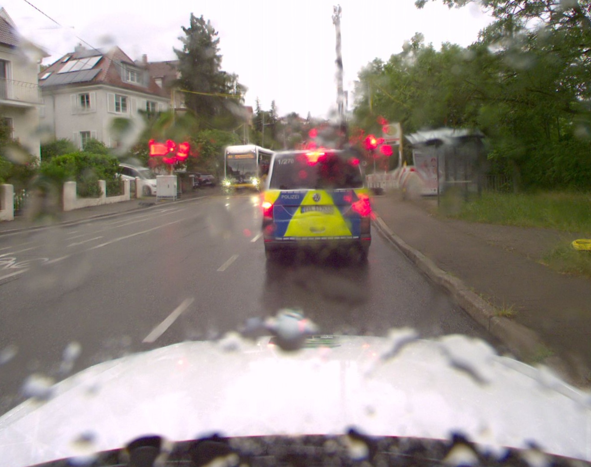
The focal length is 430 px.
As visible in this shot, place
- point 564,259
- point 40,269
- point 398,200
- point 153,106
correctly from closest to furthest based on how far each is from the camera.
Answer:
point 564,259, point 40,269, point 398,200, point 153,106

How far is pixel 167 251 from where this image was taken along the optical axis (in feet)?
28.7

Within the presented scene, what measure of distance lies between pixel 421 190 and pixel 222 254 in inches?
503

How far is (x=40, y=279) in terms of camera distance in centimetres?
653

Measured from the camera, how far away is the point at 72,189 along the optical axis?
697 inches

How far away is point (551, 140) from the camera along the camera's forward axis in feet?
55.9

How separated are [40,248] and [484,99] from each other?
1278cm

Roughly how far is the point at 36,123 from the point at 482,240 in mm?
24538

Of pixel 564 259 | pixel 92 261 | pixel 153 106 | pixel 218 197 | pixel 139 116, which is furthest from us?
pixel 153 106

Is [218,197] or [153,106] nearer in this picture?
[218,197]

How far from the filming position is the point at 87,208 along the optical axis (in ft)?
61.0

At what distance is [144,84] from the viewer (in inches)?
1507

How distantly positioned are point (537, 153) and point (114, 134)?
30.6 m

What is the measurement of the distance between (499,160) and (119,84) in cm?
2938

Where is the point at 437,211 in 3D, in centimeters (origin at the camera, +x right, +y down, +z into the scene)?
(436, -71, 1331)

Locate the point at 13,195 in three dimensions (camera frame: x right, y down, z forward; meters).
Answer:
(-9.44, -1.31, 14.56)

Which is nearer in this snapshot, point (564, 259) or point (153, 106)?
point (564, 259)

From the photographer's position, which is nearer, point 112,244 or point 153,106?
point 112,244

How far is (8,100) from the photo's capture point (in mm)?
21307

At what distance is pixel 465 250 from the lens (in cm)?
747

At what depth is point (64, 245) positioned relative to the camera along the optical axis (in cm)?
932

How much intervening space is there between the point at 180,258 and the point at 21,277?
244 centimetres

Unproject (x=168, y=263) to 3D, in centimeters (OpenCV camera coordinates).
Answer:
(-212, 47, 742)
